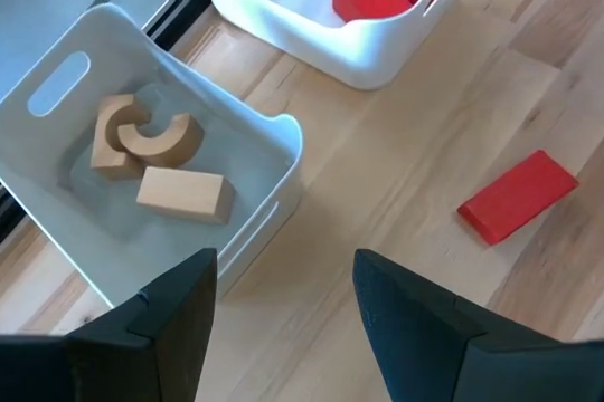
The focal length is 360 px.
**Let's figure out how wide the red block is. In millimetres, please. No need to be exact.**
31

**Checking: how far is the red block from my camera right now (millimetres)? No need to be exact.**
221

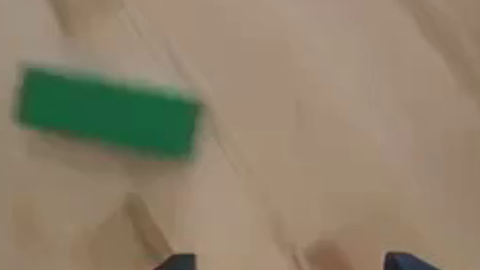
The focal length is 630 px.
**Let's figure out how wide the green block is. In millimetres, please. No need to be exact.**
25

**Checking: how far is the green block from my camera right now (millimetres)? No need to be exact.**
245

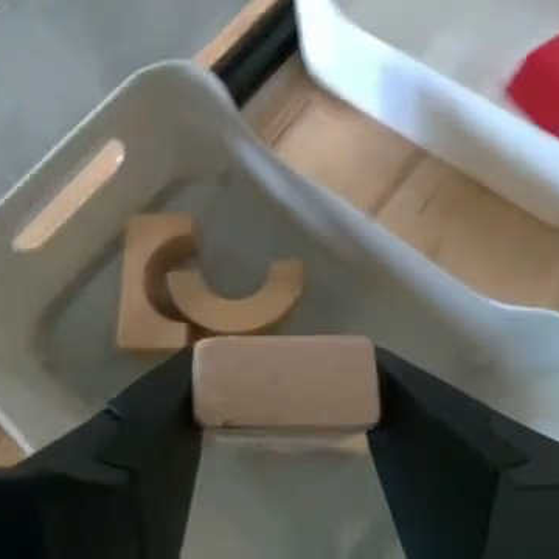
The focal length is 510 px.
**Let's figure out how wide the plain wood block is. In millimetres, please. No need to be exact.**
17

**Checking: how far is the plain wood block from my camera right now (millimetres)? No need to be exact.**
87

